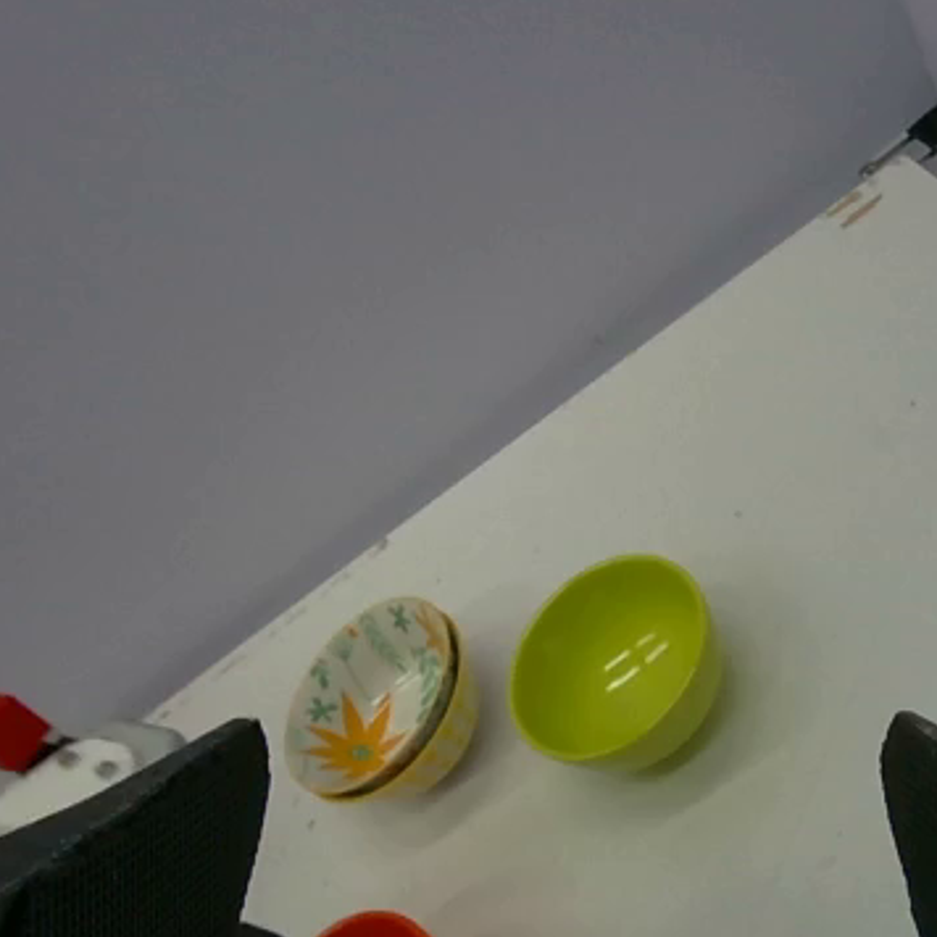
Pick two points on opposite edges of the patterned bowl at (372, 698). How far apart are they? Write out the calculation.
True size ≈ 12.0 cm
Opposite edges: (305, 788), (438, 611)
Apparent size = sqrt((438 - 305)^2 + (788 - 611)^2) = 221 px
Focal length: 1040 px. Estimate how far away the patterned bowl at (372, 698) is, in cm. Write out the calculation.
Distance = focal length * true size / apparent size = 1040 * 12.0 / 221 = 56.5 cm
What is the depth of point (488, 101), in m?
0.61
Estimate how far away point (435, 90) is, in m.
0.60
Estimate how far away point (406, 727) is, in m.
0.60
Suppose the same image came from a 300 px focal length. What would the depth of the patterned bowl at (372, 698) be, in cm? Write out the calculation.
Distance = focal length * true size / apparent size = 300 * 12.0 / 221 = 16.3 cm
